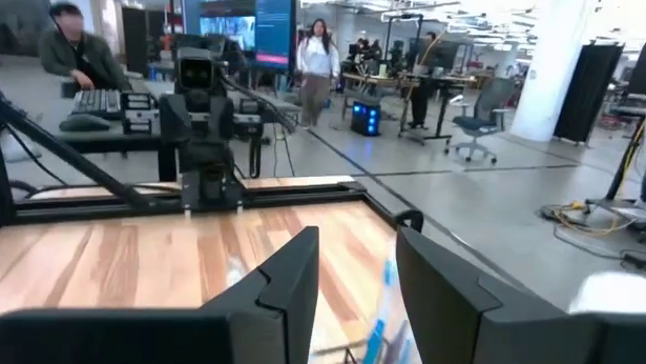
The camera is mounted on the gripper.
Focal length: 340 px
I want to know how far point [220, 29] is from the camera. Use m.

~1.25 metres.

I want to know how far point [36, 238] is from the camera. Use m.

~0.60 metres.

I want to know how far point [526, 226] is from the camera. Use m.

~2.91 metres.

I want to know how far point [157, 282] is from the camera. Use m.

~0.52 metres.

I want to know how far point [356, 28] is from the camera. Use m.

~5.33 metres.

I want to know how far point [377, 194] is from the camera. Use m.

~3.24 metres.

how far away is point [34, 305] from the camera in this shot
Use m.

~0.46 metres.

